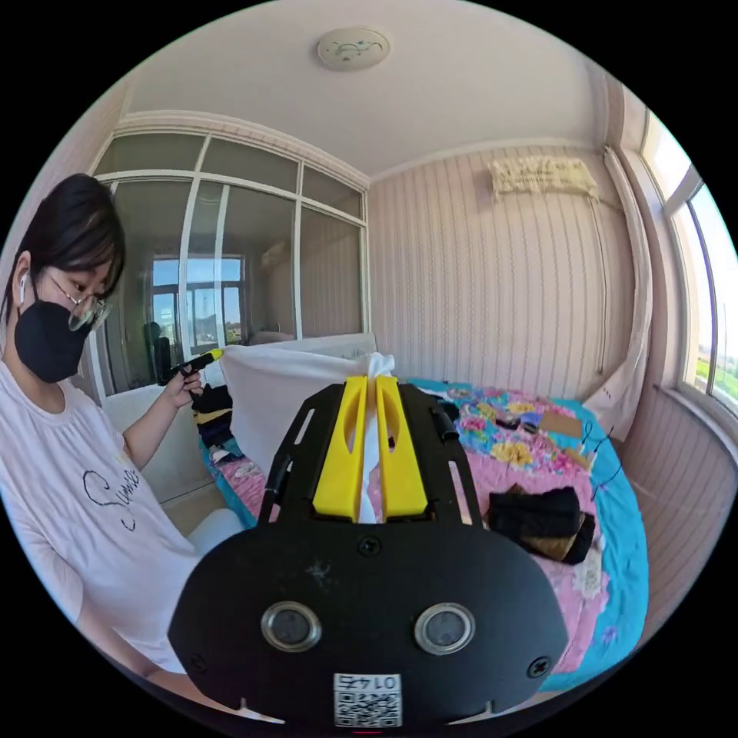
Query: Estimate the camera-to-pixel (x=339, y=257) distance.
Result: About 199cm from the camera.
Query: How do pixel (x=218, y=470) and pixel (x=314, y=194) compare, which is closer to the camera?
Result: Pixel (x=218, y=470) sits closer.
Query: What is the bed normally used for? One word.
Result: Sleeping
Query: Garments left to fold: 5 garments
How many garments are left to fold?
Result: 5 garments
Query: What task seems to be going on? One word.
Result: Folding
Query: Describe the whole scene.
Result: In a bright bedroom with striped wallpaper, a person wearing glasses and a black mask stands beside a bed with colorful floral bedding. A white cloth is held up between a black gripper with yellow jaws and a second yellow-tipped tool in the person's hand. Dark clothes lie on the bed, and there are glass panels behind it and a window on the right.
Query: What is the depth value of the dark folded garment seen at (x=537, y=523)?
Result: Maybe 40cm.
